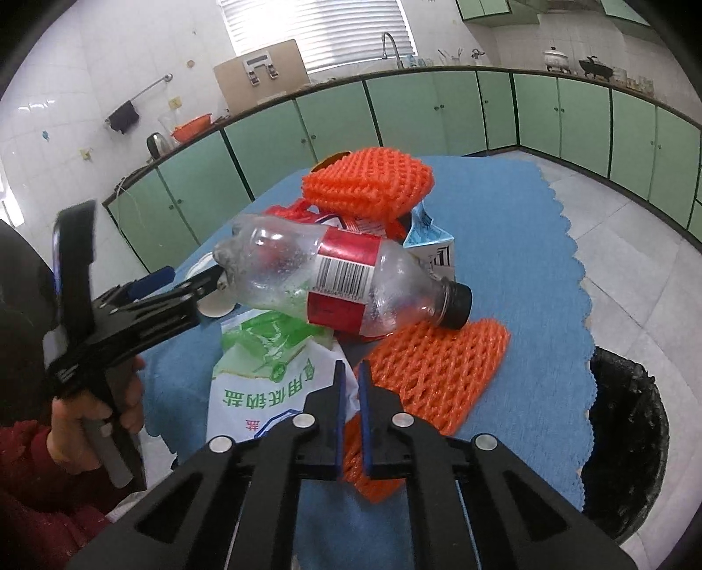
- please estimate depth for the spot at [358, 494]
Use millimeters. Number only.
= 119
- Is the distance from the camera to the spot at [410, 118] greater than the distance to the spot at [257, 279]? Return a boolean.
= True
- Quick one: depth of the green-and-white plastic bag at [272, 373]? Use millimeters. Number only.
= 159
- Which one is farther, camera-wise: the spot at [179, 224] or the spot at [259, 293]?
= spot at [179, 224]
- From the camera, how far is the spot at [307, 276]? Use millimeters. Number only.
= 137
